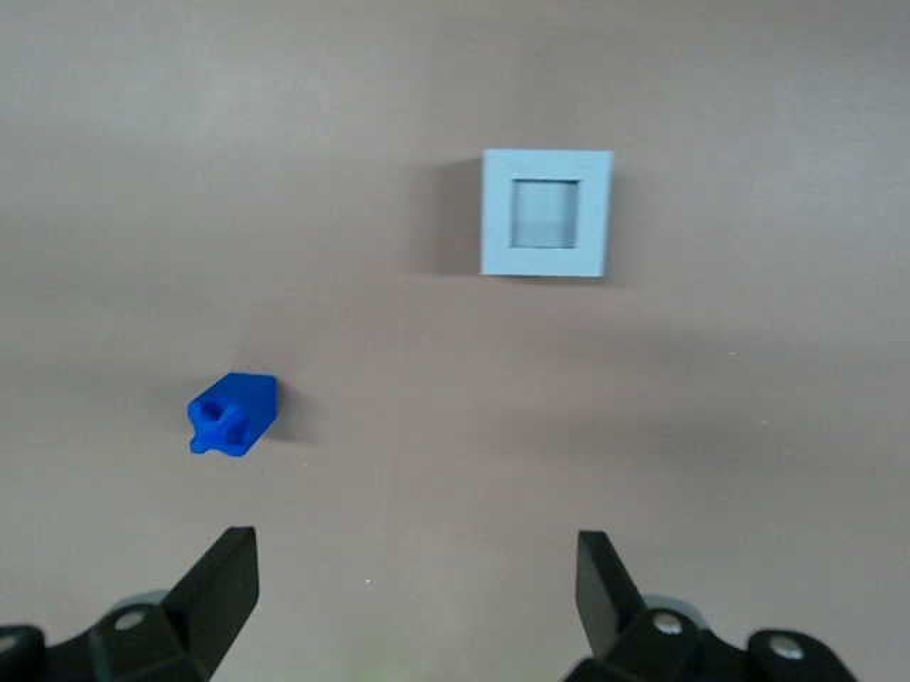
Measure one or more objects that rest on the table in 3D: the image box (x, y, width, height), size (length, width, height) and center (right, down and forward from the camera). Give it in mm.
blue plastic block: [188, 372, 89, 86], [49, 48, 89], [-190, 60, 480] mm

